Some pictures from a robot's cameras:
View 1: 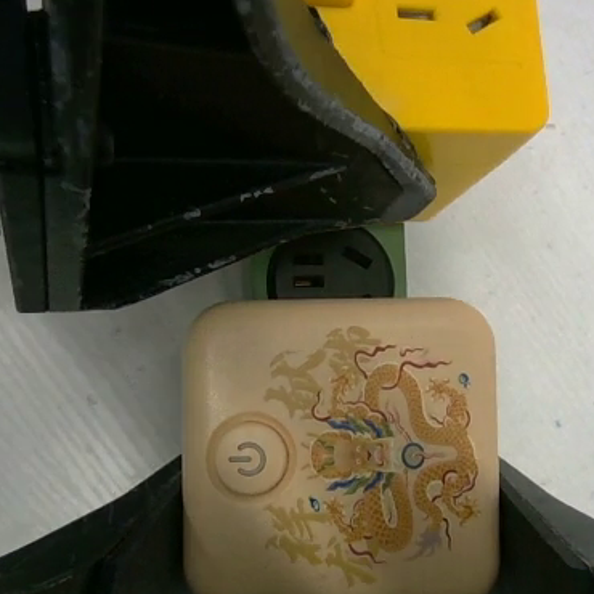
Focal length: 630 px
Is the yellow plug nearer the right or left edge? right
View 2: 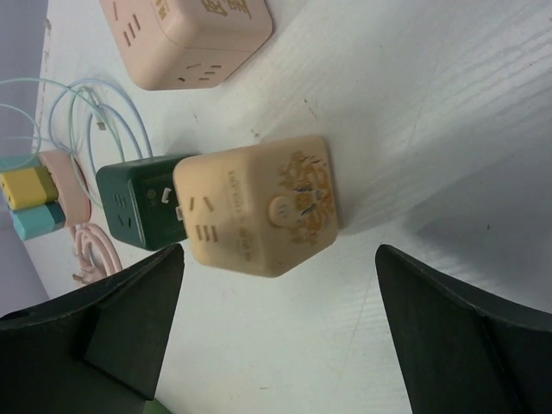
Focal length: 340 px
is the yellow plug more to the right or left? left
